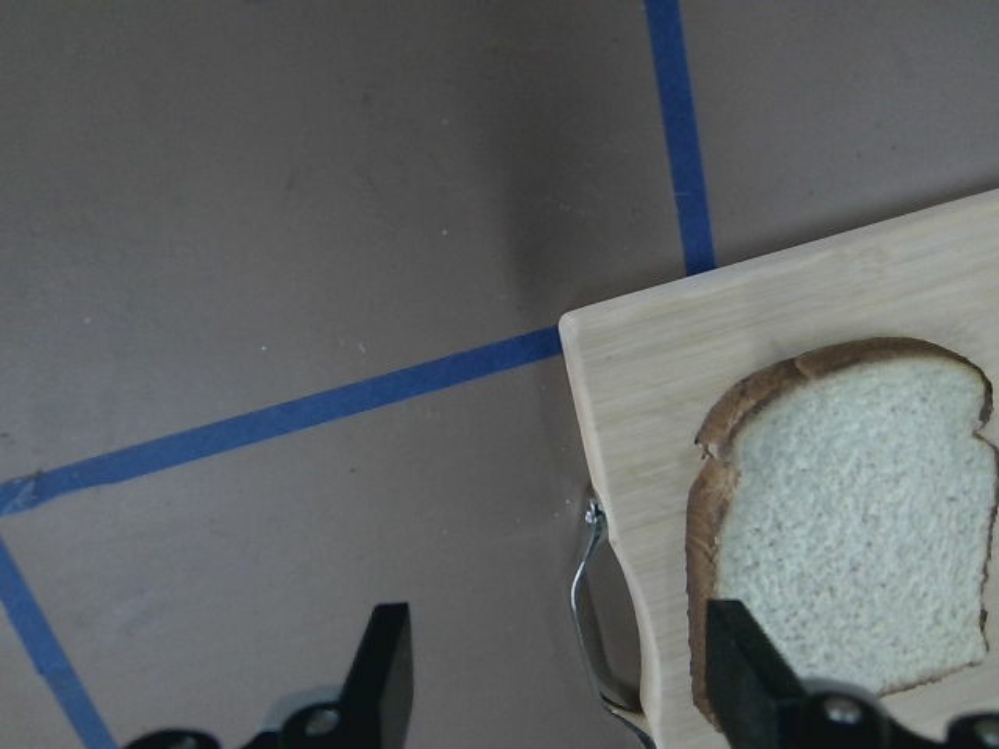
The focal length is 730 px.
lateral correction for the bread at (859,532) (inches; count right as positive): +4.2
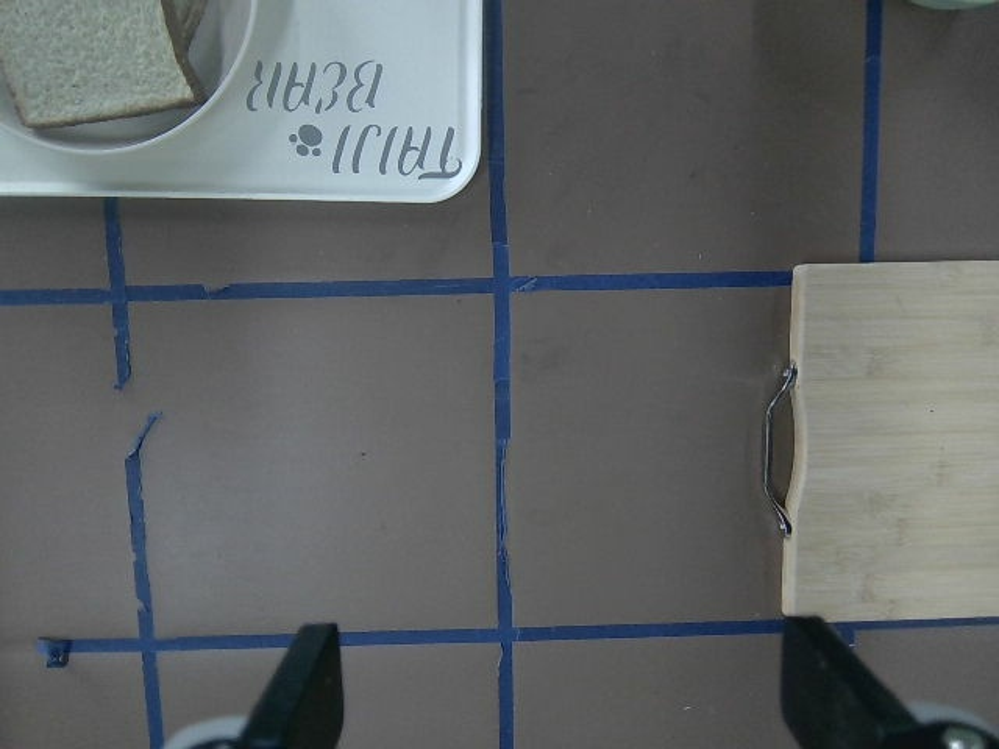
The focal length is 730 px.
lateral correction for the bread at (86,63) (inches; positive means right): -9.9
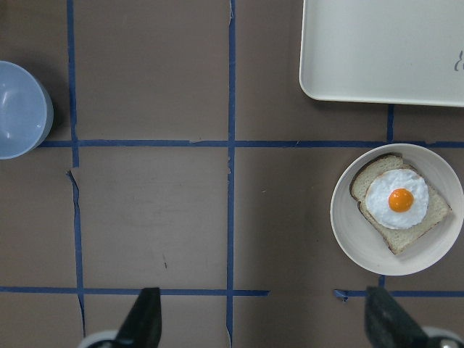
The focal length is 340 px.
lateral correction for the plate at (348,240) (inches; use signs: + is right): +6.3
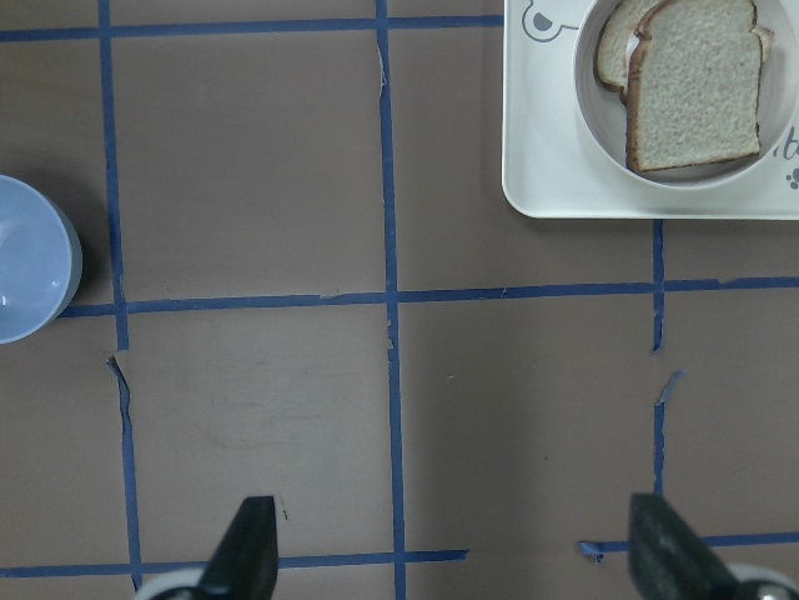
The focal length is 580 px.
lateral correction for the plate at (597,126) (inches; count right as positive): +6.2
